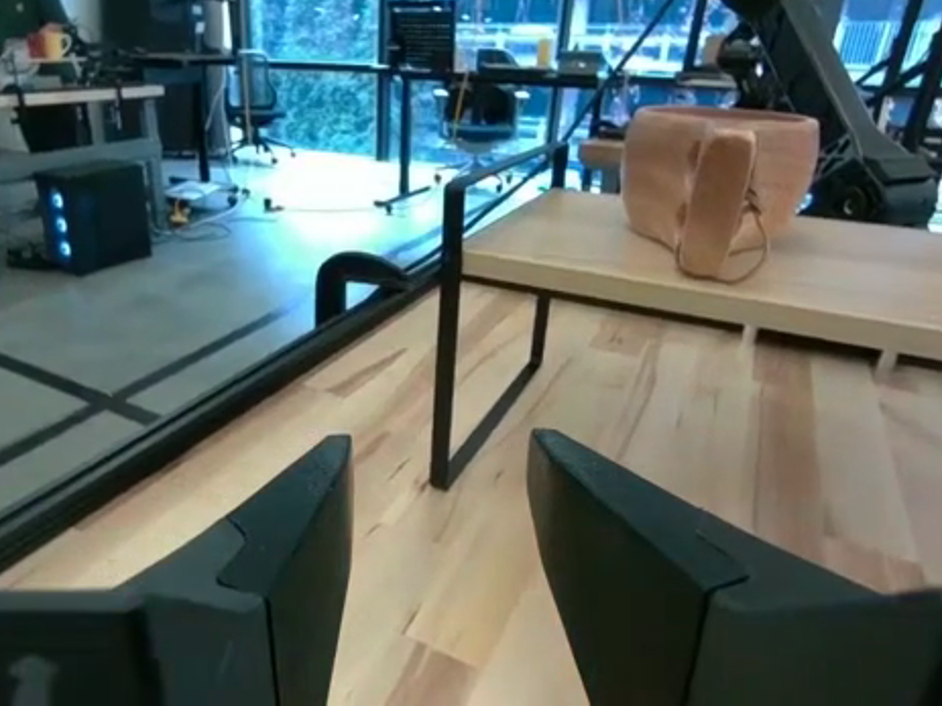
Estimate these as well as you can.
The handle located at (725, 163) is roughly 0.02 metres across.
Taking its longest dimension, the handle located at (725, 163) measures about 0.06 metres.
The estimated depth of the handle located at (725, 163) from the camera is 0.27 metres.
